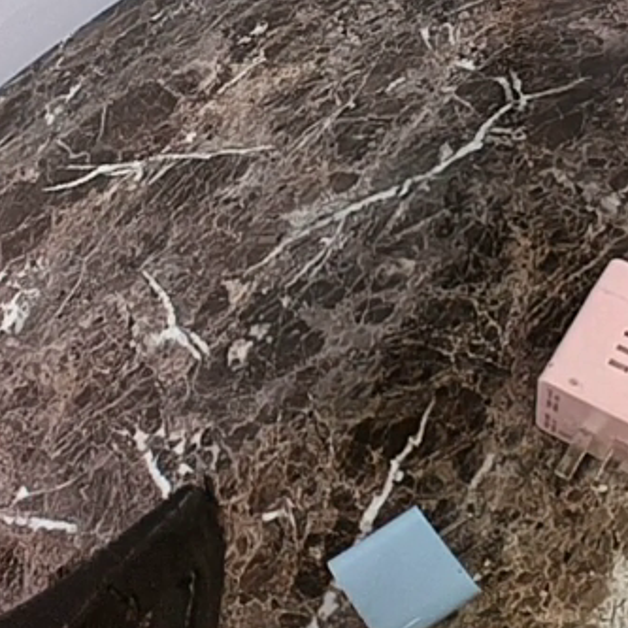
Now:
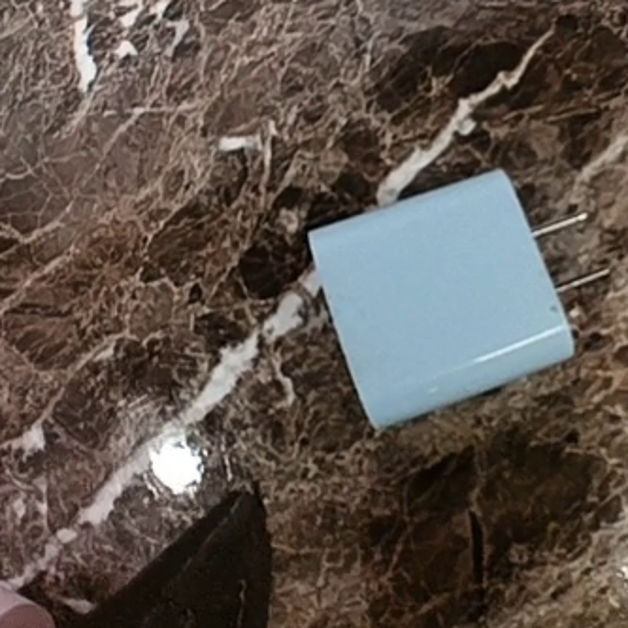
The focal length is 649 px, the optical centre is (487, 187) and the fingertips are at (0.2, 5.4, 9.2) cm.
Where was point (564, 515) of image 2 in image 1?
out of view
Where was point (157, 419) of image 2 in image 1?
out of view
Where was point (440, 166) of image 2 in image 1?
[390, 502]
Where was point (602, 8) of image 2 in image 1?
[460, 375]
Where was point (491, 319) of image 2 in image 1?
[431, 585]
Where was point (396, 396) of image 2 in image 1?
out of view
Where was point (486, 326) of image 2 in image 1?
[429, 588]
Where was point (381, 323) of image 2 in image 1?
[376, 599]
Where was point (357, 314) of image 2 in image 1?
[363, 597]
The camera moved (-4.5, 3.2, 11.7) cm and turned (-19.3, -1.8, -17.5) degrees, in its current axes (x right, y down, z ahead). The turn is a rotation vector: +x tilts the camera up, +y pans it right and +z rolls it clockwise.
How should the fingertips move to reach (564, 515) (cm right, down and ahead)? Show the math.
Same point in image 1: out of view, so can't triangulate
Estimated depth ≈ 13.2 cm
Right of the camera ≈ 1.7 cm
Down from the camera ≈ 7.4 cm
Offset = (right, down, depth) - fingertips = (1.7, 7.4, 13.2) - (0.2, 5.4, 9.2) = (1.5, 2.0, 4.0) cm
Between the fingers? no
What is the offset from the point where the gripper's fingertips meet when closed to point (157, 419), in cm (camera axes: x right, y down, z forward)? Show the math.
Same point in image 1: out of view, so can't triangulate
Estimated depth ≈ 13.2 cm
Right of the camera ≈ -7.8 cm
Down from the camera ≈ 5.5 cm
Offset = (right, down, depth) - fingertips = (-7.8, 5.5, 13.2) - (0.2, 5.4, 9.2) = (-8.0, 0.1, 4.0) cm
Between the fingers? no
